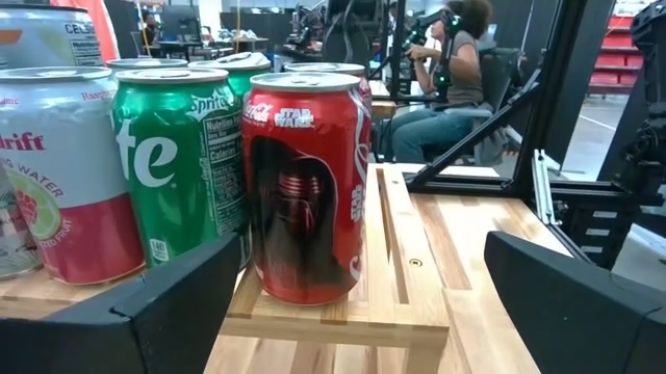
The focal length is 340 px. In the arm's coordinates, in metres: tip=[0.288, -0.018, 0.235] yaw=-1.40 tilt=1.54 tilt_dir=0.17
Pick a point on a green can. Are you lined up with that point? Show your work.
Green can: at (177, 104)
Where the gripper would land if it went straight down: below the image
Error right in the image ≈ -0.083 m
Error up in the image ≈ 0.062 m
Image right, in the arm's axes = (cos(yaw), sin(yaw)) = (cos(-1.40), sin(-1.40)) = (0.170, -0.985)
Image up, in the arm's axes = (-sin(yaw), cos(yaw)) = (0.985, 0.170)
Move = error right · image right + error up · image up = -0.083 · (0.170, -0.985) + 0.062 · (0.985, 0.170) = (0.047, 0.092) m
Goal = tip + move = (0.288, -0.018) + (0.047, 0.092) = (0.335, 0.074) m
Distance to move = √(0.047² + 0.092²) = 0.103 m
Lined up (within 0.02 m)? 0.103 ≥ 0.02, so no
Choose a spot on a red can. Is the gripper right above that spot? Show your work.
Red can: at (306, 118)
Where the gripper would land if it went straight down: below the image
Error right in the image ≈ -0.023 m
Error up in the image ≈ 0.049 m
Image right, in the arm's axes = (cos(yaw), sin(yaw)) = (cos(-1.40), sin(-1.40)) = (0.170, -0.985)
Image up, in the arm's axes = (-sin(yaw), cos(yaw)) = (0.985, 0.170)
Move = error right · image right + error up · image up = -0.023 · (0.170, -0.985) + 0.049 · (0.985, 0.170) = (0.044, 0.031) m
Goal = tip + move = (0.288, -0.018) + (0.044, 0.031) = (0.332, 0.013) m
Distance to move = √(0.044² + 0.031²) = 0.054 m
Lined up (within 0.02 m)? 0.054 ≥ 0.02, so no
